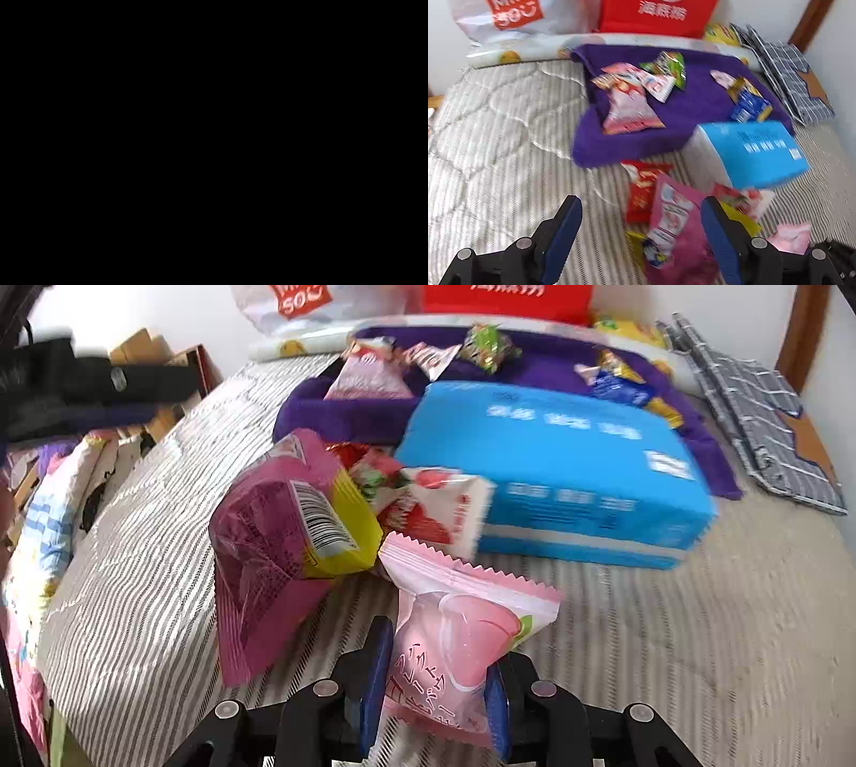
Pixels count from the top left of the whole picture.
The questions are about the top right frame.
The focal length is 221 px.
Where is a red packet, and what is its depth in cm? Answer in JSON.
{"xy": [643, 195], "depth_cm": 20.9}
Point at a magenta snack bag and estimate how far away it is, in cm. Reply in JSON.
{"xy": [681, 245], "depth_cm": 14.5}
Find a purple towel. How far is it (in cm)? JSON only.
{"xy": [627, 146], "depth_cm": 23.3}
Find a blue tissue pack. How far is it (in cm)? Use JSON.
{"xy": [760, 152], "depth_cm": 22.1}
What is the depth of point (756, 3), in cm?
49.3
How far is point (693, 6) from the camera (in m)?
0.380
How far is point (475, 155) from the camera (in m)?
0.211
